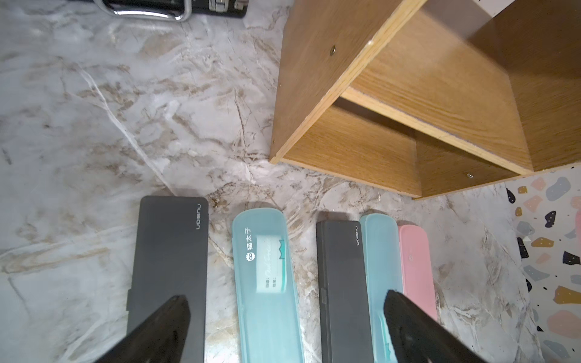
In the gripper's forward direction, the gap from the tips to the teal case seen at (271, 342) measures 76 millimeters.
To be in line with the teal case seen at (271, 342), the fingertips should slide 19 millimeters to the left.
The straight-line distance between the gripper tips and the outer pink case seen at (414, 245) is 359 millimeters.
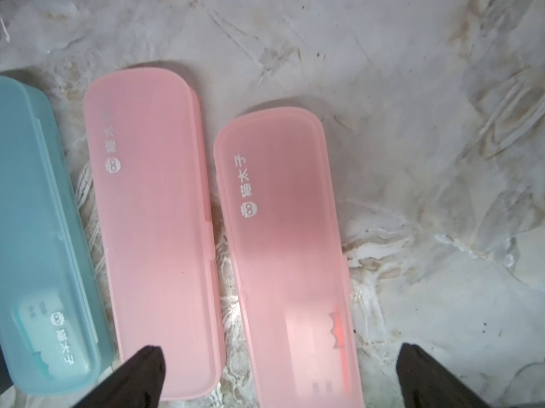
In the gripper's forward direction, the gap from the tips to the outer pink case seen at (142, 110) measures 115 millimeters.
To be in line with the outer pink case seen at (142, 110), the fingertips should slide 95 millimeters to the left.
